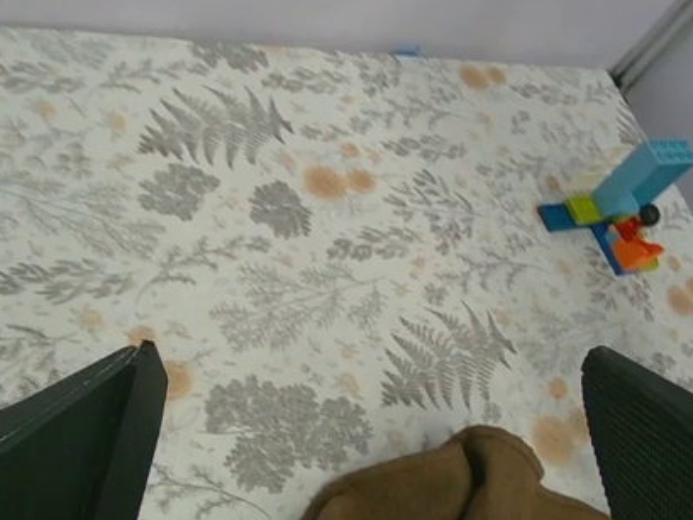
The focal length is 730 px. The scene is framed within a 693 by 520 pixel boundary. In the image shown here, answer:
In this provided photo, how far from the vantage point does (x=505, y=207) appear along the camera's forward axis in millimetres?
775

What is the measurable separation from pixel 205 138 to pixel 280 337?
20.6 cm

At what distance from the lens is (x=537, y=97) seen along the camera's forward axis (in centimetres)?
91.1

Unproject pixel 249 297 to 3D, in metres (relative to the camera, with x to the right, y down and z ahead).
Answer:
(-0.078, 0.030, 0.599)

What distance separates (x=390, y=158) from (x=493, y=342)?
0.217 metres

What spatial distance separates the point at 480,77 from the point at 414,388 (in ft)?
1.460

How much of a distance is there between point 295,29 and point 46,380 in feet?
1.466

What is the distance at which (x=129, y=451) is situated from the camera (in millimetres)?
132

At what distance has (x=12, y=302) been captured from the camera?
52.5 cm

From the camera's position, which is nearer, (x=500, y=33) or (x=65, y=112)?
(x=65, y=112)

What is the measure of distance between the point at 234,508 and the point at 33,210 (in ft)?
0.895

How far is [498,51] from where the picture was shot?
91.4 cm

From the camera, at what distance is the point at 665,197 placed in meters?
0.901

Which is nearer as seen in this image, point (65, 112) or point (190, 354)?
point (190, 354)

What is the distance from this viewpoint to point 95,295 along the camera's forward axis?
551 millimetres

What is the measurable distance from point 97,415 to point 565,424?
23.55 inches

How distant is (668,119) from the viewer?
0.990m

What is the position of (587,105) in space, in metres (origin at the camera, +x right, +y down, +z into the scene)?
(0.317, -0.203, 0.945)

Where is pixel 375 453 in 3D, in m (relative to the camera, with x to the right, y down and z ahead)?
(0.023, 0.150, 0.567)

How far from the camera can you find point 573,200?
798 millimetres

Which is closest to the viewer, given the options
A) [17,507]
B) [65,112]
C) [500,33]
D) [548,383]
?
[17,507]

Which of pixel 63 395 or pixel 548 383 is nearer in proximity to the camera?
pixel 63 395

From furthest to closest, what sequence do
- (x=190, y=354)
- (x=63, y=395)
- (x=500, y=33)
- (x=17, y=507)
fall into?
(x=500, y=33)
(x=190, y=354)
(x=63, y=395)
(x=17, y=507)
